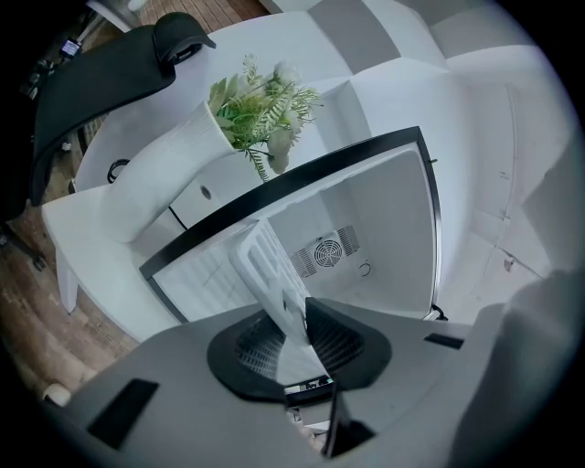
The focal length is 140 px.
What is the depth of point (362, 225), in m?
0.361
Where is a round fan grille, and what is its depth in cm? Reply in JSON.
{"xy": [327, 249], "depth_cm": 36.8}
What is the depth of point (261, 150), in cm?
17.9
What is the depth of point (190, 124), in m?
0.101
